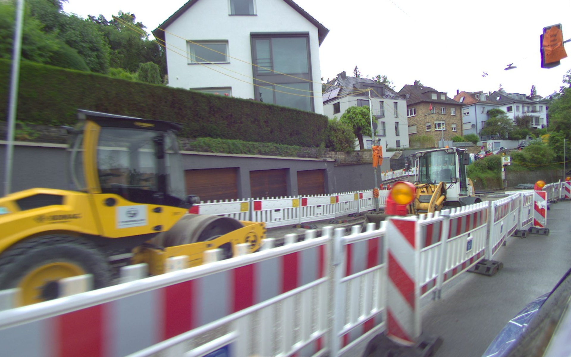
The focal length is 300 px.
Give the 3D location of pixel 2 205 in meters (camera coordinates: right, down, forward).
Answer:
(-3.24, 0.34, 3.42)

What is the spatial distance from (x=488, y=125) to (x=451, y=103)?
11736 millimetres

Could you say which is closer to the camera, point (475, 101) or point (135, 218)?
point (135, 218)

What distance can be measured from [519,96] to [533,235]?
78.5 meters

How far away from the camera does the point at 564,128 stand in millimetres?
40771

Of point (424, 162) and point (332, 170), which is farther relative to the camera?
point (332, 170)

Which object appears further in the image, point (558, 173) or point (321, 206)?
point (558, 173)

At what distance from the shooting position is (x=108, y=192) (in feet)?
13.6

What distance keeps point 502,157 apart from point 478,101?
3189 cm

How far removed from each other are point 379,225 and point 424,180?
104 inches

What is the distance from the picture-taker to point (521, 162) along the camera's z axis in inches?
1460

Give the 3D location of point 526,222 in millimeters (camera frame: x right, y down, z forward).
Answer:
(7013, 1294, 8447)

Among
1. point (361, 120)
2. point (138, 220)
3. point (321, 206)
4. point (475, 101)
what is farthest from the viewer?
point (475, 101)

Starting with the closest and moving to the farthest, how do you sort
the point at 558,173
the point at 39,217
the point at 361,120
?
the point at 39,217 → the point at 361,120 → the point at 558,173

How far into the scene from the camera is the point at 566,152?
39866 millimetres

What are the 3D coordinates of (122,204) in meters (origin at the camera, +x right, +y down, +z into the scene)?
(-2.29, 0.41, 4.25)

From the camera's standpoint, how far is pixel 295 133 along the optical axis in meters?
13.6

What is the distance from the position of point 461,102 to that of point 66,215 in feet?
217

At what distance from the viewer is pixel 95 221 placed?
3944mm

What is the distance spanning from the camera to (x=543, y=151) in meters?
37.6

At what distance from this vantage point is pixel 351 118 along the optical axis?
17627 mm

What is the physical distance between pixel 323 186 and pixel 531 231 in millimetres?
8094

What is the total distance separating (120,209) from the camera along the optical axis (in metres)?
4.20
